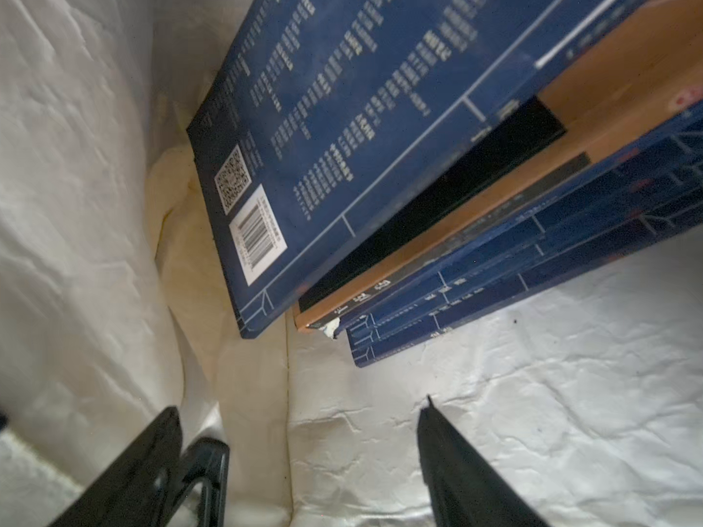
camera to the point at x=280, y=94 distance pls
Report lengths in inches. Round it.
6 inches, roughly.
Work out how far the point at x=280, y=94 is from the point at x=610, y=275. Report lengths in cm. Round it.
The distance is about 19 centimeters.
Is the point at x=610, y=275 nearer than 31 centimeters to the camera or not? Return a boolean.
True
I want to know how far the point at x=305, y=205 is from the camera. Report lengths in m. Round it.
The depth is 0.14 meters.
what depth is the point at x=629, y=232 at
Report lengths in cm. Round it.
It's roughly 17 centimeters from the lens.
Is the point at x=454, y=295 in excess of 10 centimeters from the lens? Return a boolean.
True
